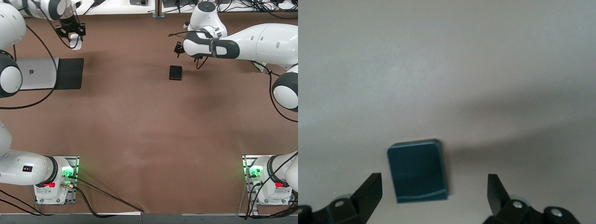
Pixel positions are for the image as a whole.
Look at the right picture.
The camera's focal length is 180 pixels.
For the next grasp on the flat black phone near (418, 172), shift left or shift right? left
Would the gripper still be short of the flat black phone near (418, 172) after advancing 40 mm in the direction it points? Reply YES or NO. YES
